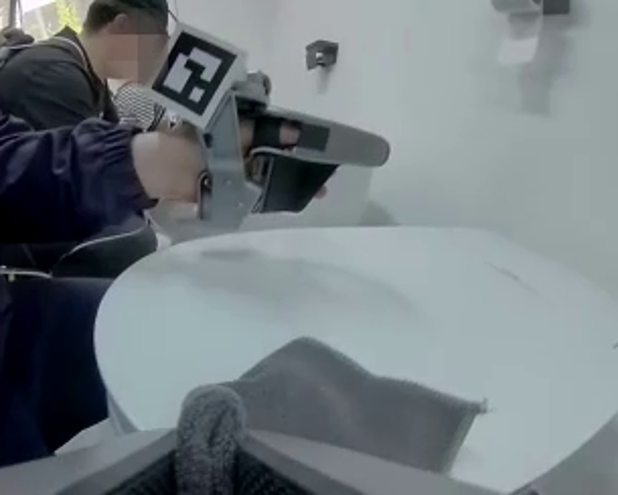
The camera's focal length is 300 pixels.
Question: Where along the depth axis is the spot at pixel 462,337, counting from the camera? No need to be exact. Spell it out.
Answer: two hundred seventy-six millimetres

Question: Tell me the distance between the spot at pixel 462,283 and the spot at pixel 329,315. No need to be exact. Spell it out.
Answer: two hundred eleven millimetres

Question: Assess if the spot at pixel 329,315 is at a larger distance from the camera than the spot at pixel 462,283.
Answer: no

